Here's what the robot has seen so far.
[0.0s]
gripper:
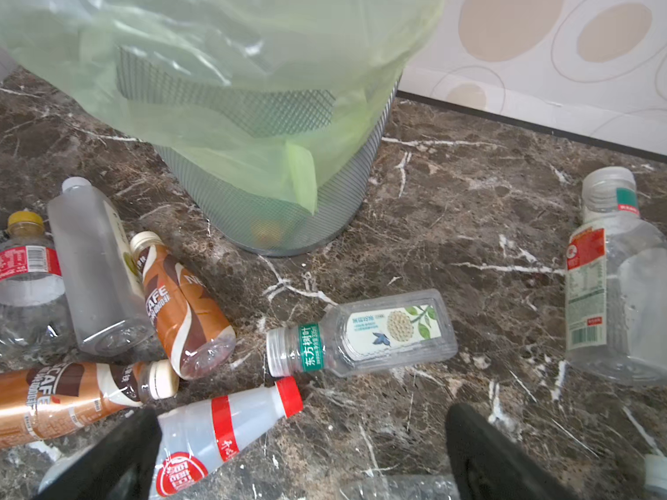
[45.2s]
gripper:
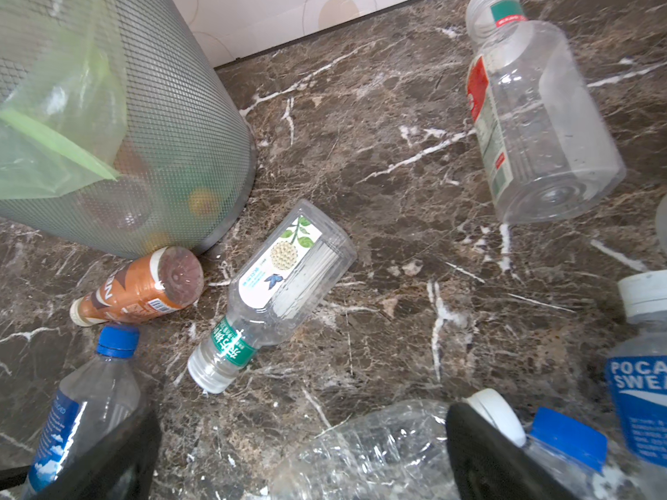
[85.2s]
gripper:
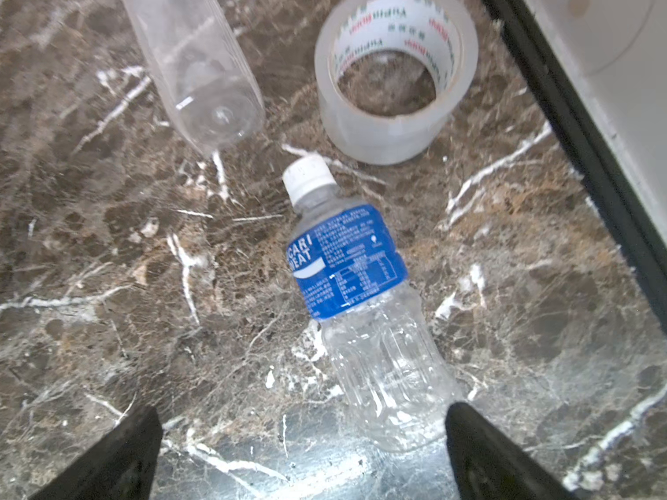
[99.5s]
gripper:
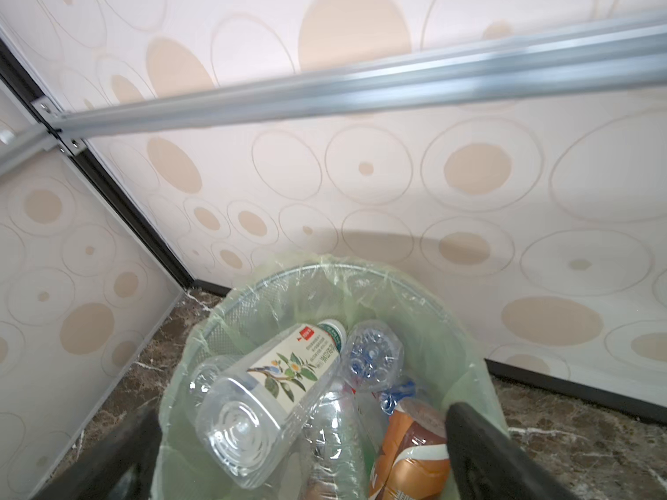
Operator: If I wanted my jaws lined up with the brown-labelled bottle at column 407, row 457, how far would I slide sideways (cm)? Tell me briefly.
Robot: 9.2 centimetres right, more or less.
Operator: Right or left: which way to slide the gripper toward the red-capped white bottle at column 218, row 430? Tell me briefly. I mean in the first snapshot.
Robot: That's left.
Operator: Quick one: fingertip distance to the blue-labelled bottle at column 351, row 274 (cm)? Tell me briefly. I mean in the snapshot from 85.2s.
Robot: Something like 7.6 centimetres.
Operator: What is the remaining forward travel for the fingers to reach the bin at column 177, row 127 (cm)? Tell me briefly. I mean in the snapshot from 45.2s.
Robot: 19.2 centimetres or so.
